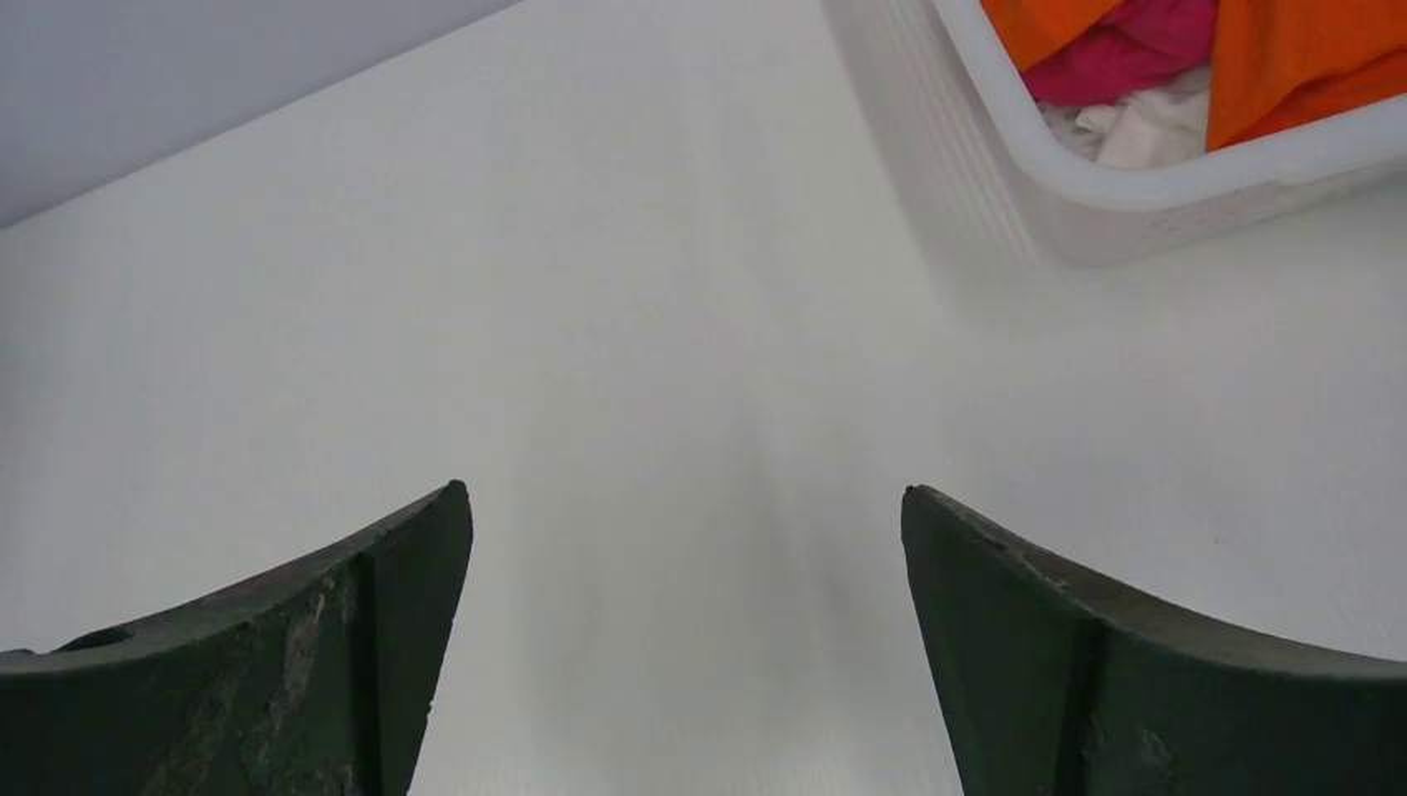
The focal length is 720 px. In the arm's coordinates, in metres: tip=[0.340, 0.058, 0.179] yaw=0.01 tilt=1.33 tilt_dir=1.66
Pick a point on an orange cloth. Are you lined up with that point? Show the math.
Orange cloth: at (1306, 53)
Going straight down, the gripper lands at: (816, 621)
Offset right in the image ≈ 0.203 m
Offset up in the image ≈ 0.180 m
Image right, in the arm's axes = (cos(yaw), sin(yaw)) = (cos(0.01), sin(0.01)) = (1.000, 0.010)
Image up, in the arm's axes = (-sin(yaw), cos(yaw)) = (-0.010, 1.000)
Move = offset right × image right + offset up × image up = 0.203 × (1.000, 0.010) + 0.180 × (-0.010, 1.000) = (0.201, 0.182) m
Target = tip + move = (0.340, 0.058) + (0.201, 0.182) = (0.541, 0.240) m
Length of the move = √(0.201² + 0.182²) = 0.271 m
Lined up (within 0.02 m)? 0.271 ≥ 0.02, so no
